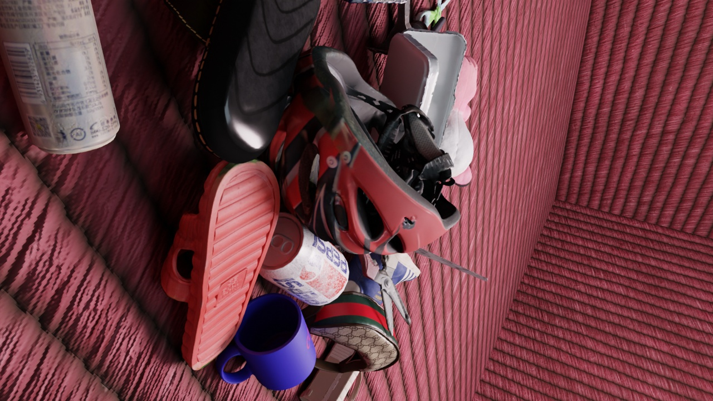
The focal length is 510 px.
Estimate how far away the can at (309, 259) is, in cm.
59.8
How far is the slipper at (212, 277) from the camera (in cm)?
47.9
